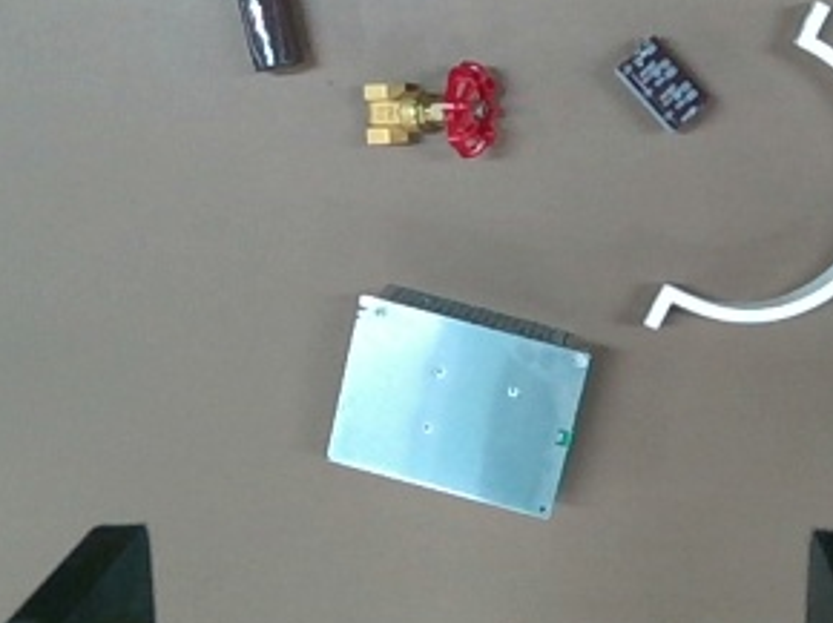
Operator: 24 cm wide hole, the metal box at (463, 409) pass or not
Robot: yep
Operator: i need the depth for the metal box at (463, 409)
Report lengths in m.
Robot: The metal box at (463, 409) sits about 0.612 m away.
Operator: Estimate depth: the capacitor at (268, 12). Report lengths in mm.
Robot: About 611 mm.
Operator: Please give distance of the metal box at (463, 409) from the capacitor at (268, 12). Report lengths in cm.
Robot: Close to 24.3 cm.
